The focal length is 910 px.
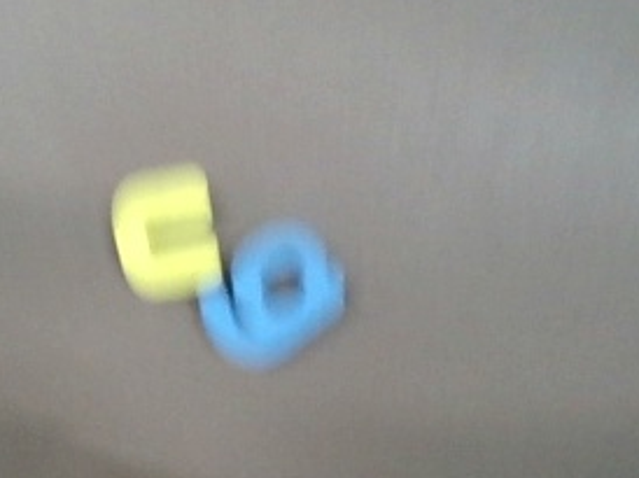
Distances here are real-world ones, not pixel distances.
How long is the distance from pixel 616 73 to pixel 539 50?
0.064 ft

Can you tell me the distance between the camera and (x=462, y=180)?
0.738 ft

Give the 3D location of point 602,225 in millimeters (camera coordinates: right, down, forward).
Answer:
(68, -3, 229)

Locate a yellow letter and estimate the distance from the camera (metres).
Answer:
(162, 227), 0.213 metres

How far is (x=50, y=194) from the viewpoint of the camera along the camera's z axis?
0.214m

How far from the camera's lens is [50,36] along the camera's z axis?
0.697 feet

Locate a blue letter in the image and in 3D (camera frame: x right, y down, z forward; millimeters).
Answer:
(276,294), at (-11, 14, 219)

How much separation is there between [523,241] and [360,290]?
4.1 cm

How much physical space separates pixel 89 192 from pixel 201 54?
1.68 inches

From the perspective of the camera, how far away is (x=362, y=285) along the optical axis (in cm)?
22.4

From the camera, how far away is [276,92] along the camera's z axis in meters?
0.219

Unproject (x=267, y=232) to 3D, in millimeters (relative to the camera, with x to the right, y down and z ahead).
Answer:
(-13, -2, 221)

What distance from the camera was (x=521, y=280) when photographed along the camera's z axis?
8.97 inches

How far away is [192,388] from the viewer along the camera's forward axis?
0.724 ft

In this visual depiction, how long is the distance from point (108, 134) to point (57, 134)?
1.2cm

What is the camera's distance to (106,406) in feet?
0.717
